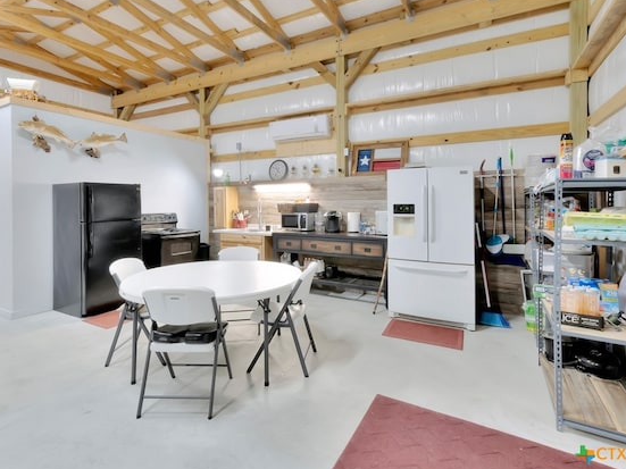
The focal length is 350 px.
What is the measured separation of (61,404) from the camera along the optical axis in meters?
2.23

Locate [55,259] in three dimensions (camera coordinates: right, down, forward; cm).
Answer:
(-318, 31, 426)

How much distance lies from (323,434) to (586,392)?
1749 mm

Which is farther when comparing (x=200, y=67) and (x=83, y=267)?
(x=200, y=67)

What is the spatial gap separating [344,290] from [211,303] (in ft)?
11.0

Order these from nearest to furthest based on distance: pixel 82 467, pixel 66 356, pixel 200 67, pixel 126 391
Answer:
pixel 82 467 < pixel 126 391 < pixel 66 356 < pixel 200 67

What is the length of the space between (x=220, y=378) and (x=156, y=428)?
62 cm

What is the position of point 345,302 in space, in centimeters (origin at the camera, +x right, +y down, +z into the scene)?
(43, 90, 459)

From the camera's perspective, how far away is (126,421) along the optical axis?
2064 millimetres

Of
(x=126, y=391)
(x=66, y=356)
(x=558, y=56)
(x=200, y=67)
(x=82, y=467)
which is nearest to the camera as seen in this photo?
(x=82, y=467)

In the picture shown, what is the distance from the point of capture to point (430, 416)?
214cm

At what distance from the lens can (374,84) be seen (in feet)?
16.0

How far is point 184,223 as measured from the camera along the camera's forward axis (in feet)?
20.1

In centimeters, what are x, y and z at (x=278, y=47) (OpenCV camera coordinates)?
(-55, -300, 558)

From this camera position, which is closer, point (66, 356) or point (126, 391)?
point (126, 391)

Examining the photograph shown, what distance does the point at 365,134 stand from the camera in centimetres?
500

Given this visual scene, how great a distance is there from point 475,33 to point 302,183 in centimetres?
293

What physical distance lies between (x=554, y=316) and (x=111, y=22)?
248 inches

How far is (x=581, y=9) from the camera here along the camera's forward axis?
367 cm

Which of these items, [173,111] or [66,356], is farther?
[173,111]

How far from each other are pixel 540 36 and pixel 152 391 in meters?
5.16

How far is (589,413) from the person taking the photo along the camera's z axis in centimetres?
205

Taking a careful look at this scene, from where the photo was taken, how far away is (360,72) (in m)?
4.93
